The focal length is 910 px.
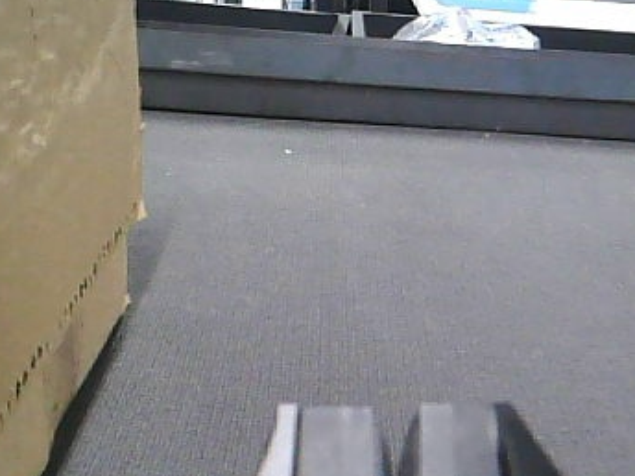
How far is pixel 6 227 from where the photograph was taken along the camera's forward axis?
29.2 centimetres

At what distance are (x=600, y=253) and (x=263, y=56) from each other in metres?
0.40

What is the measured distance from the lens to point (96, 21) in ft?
1.24

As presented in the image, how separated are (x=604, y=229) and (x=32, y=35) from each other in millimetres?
475

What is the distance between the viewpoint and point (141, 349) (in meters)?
0.47

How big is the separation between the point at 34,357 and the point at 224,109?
0.59 metres

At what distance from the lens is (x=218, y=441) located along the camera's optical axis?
0.40m

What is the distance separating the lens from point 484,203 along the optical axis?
0.70 metres

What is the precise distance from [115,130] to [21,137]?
132 millimetres

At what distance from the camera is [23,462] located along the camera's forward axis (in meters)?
0.34

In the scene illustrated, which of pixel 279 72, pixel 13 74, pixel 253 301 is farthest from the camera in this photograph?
pixel 279 72

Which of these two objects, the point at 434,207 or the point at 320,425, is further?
the point at 434,207

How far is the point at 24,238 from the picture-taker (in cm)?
31.1

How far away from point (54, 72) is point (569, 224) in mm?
445

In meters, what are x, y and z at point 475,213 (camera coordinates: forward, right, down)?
(0.681, 0.119, -0.019)

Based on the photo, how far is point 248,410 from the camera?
1.388 ft

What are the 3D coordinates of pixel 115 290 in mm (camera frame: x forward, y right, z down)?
(475, -102, 27)

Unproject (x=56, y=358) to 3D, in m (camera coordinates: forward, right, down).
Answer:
(0.369, -0.101, 0.047)

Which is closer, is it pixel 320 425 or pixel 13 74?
pixel 320 425

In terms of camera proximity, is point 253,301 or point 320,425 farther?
point 253,301

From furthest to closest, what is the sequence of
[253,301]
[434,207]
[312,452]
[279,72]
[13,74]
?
[279,72] → [434,207] → [253,301] → [13,74] → [312,452]

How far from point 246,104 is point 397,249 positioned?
344 millimetres

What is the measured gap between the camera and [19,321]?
313mm
